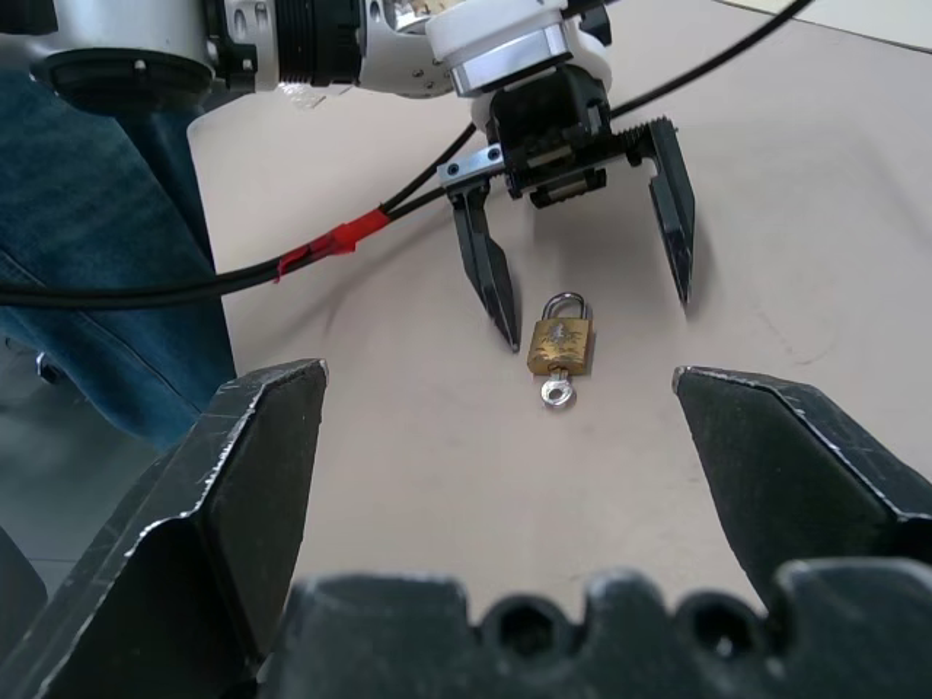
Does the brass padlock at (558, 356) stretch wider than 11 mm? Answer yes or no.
Yes

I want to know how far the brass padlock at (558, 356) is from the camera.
22.9 cm from the camera.

